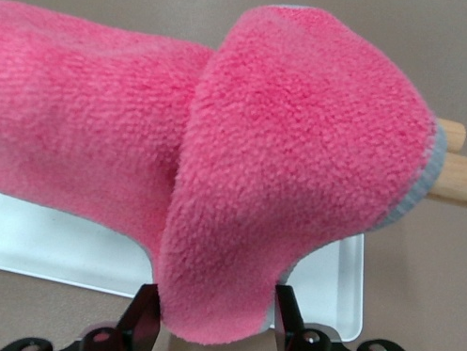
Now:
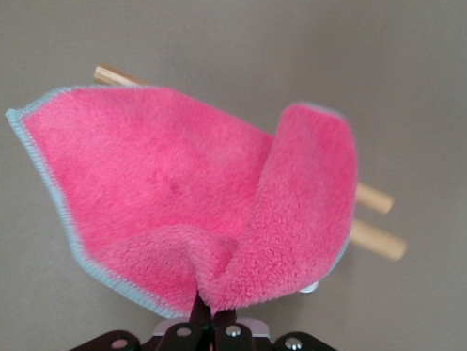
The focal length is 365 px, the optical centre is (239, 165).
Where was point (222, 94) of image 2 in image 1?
hidden
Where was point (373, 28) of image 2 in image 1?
out of view
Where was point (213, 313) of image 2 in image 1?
on the gripper
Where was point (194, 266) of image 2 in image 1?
moved
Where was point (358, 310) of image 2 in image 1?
out of view
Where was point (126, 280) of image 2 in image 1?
moved
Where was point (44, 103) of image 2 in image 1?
out of view
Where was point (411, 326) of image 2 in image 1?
out of view
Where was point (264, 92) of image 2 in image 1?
hidden
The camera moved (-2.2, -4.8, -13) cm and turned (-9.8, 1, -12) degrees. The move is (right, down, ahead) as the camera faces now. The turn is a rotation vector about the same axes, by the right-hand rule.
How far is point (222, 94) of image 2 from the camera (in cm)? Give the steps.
Same point in image 1: hidden, so can't triangulate
Depth by eye ≈ 38.1 cm
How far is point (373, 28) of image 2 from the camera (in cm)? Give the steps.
Same point in image 1: out of view, so can't triangulate
Depth by eye ≈ 46.2 cm
